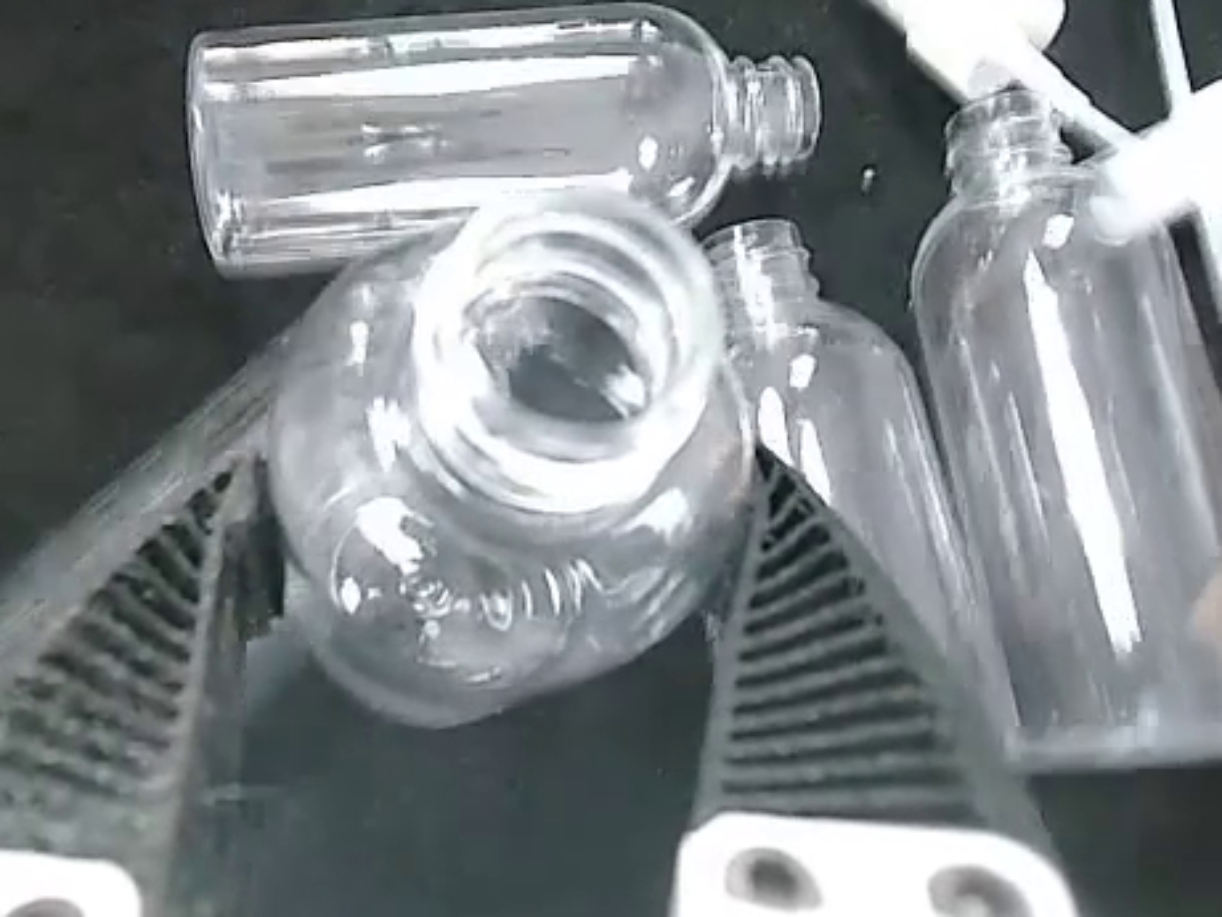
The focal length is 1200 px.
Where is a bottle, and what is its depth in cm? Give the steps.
Position in the image: (343, 139)
Edges: (193, 157), (817, 109)
Size in the image = sqrt((817 - 193)**2 + (157 - 109)**2) = 626 px
True size ~ 11.2 cm
Distance from the camera = focal length * true size / size in the image = 1200 * 11.2 / 626 = 21.5 cm
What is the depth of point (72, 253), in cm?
23.8
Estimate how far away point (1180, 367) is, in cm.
20.6
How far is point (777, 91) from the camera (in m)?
0.215
